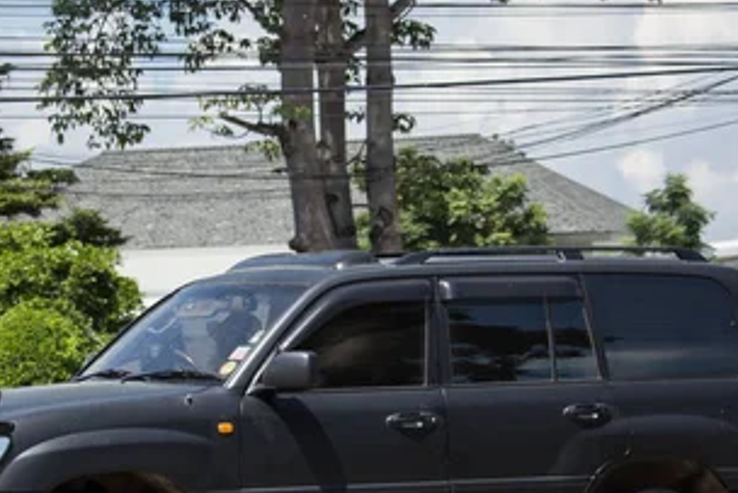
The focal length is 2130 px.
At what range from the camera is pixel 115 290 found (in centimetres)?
3235

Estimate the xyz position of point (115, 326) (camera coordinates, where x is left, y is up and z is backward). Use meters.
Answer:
(3.87, -1.22, -32.42)

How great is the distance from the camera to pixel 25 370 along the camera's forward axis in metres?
25.2

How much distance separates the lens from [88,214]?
5628cm

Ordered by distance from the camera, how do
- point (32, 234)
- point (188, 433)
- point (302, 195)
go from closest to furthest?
point (188, 433)
point (302, 195)
point (32, 234)

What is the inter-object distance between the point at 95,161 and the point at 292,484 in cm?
5894

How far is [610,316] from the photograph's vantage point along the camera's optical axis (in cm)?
1186

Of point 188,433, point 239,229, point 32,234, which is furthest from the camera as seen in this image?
point 239,229

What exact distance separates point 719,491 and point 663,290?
1167 mm

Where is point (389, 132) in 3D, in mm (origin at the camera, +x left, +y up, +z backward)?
(-276, 1538, -28940)

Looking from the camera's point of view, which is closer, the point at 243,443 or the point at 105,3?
the point at 243,443

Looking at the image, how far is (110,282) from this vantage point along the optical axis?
3226 cm

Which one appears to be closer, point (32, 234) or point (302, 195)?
point (302, 195)

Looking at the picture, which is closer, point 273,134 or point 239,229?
point 273,134

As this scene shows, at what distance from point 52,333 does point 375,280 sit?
15015 millimetres

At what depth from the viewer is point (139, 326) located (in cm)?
1180

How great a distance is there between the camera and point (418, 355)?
1131 cm

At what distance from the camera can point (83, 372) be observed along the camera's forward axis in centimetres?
1182

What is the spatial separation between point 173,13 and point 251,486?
67.3ft

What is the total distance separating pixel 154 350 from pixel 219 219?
2212 inches

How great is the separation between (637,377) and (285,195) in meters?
58.0

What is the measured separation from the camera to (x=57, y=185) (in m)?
60.8

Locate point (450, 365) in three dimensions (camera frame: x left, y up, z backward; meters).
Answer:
(-0.43, -0.63, -11.35)
